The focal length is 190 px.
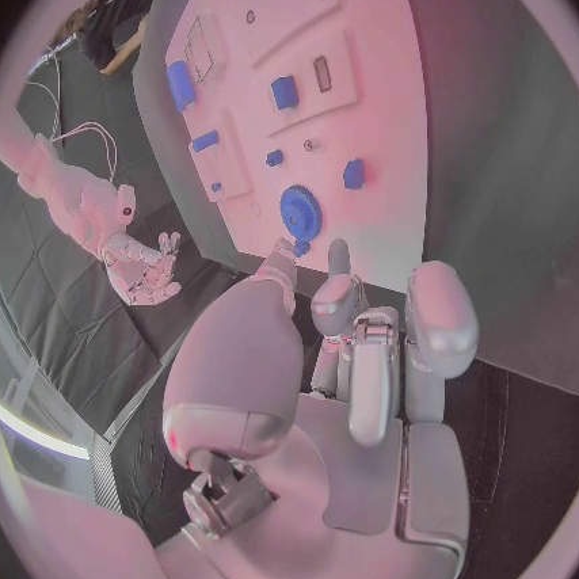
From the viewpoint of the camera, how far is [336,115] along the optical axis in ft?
0.43

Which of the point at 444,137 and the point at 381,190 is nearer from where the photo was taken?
the point at 444,137

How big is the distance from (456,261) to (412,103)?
0.391 feet

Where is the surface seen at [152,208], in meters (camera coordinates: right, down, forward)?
(-0.798, -0.374, 0.864)

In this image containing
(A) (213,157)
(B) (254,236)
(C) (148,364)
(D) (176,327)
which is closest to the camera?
(A) (213,157)

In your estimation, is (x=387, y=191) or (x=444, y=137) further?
(x=387, y=191)

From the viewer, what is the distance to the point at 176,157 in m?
0.40

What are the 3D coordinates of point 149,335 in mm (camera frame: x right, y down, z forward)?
(-988, 253, 1072)

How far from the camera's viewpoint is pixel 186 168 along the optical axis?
0.40 meters

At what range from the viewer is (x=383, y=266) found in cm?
19.0

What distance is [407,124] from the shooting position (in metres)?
0.10

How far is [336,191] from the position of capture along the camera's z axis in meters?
0.18

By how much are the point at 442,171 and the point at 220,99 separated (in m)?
0.28

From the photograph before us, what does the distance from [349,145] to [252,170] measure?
0.15 meters

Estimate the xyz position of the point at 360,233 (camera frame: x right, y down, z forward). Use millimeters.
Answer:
(77, -50, 189)

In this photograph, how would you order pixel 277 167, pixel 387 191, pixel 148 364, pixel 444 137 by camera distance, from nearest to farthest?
pixel 444 137
pixel 387 191
pixel 277 167
pixel 148 364

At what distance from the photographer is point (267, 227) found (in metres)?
0.30

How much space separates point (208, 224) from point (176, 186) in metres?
0.18

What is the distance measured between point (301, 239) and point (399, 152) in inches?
5.75

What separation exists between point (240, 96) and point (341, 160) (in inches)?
5.75

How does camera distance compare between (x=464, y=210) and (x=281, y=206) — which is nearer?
(x=464, y=210)

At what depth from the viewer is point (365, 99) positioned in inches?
4.28

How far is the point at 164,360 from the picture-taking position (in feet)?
3.62
